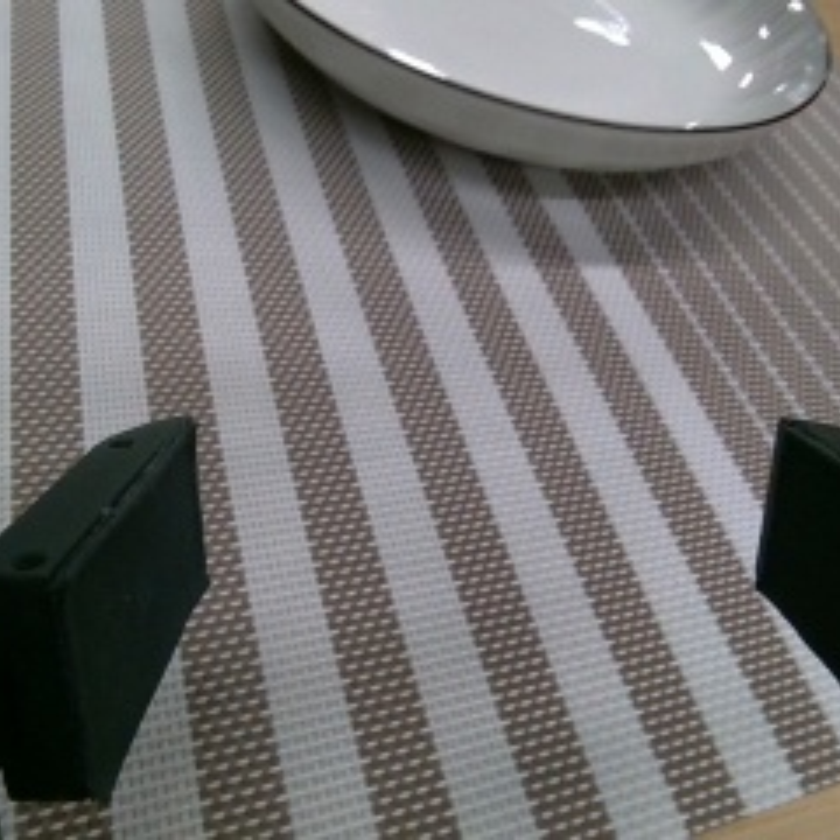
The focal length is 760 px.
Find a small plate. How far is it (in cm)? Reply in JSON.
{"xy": [551, 68], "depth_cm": 23.7}
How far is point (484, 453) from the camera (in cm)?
14.5
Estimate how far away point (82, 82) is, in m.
0.18
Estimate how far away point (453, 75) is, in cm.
22.3
